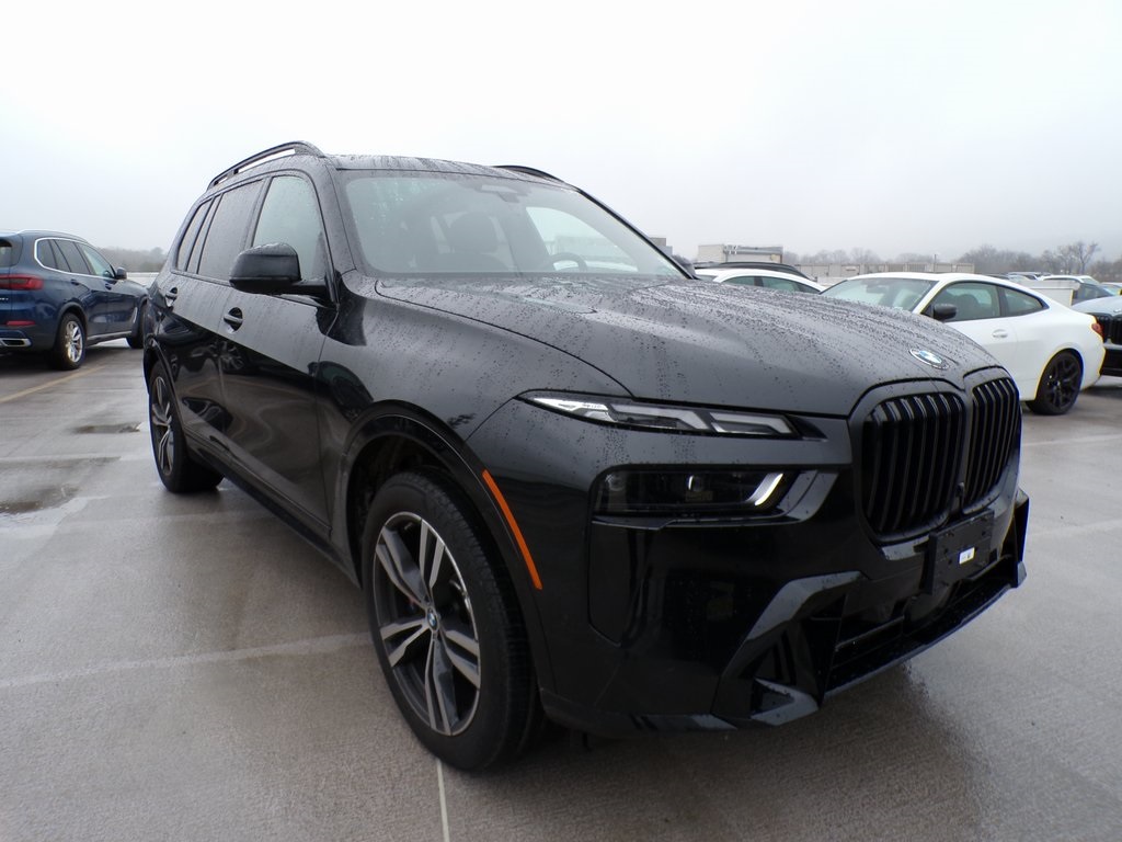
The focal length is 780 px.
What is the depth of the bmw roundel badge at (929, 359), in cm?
189.4
